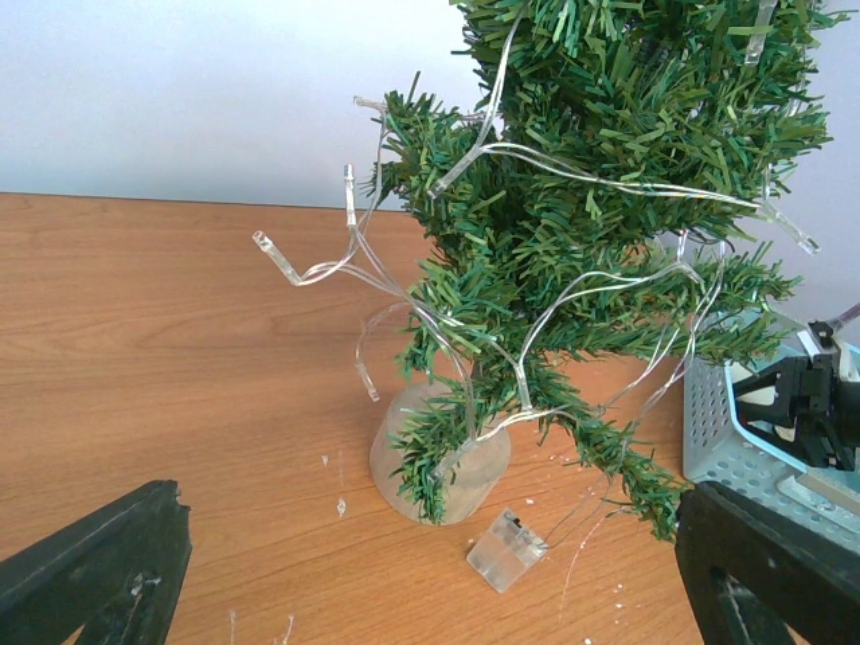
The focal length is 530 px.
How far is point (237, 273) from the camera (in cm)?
50.2
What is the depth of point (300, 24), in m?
0.51
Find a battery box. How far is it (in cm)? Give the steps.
Location: (507, 548)
Edges: (484, 533), (526, 571)
Span in pixels = sqrt((526 - 484)^2 + (571 - 533)^2) = 57 px
Actual span ≈ 3.3 cm
Distance from the camera = focal length * actual span / span in pixels = 530 * 3.3 / 57 = 30.7 cm
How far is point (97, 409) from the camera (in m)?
0.35
